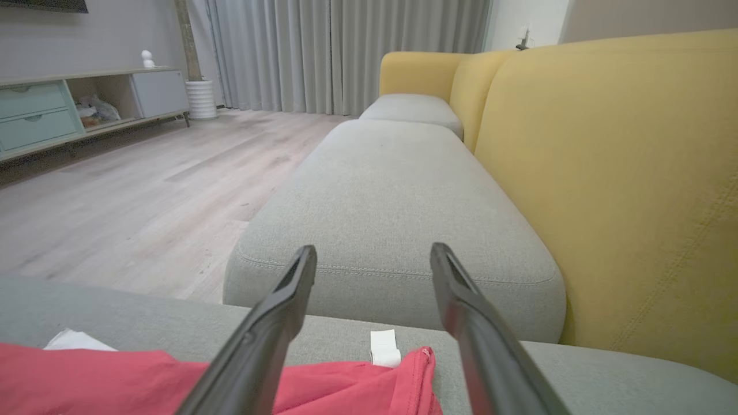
Q: If I'm looking through this camera, how far away is the small white tag seen at 383,349? Report lengths in m. Round it.
A: 0.27 m
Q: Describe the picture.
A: A two-fingered gripper is over a grey and yellow sofa with a red cloth on it, in a room with a pale wooden floor, a low cabinet and grey curtains.
Q: Compare point 523,181 with point 591,243: which one is closer to the camera?
A: Point 591,243
Q: Find the real distance, not the image one, between the small white tag seen at 383,349 and point 523,181. Report lengths in m. Round it.
A: 0.62 m
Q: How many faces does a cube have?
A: A cube has six faces.
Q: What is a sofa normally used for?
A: A sofa is used for sitting or lounging on.
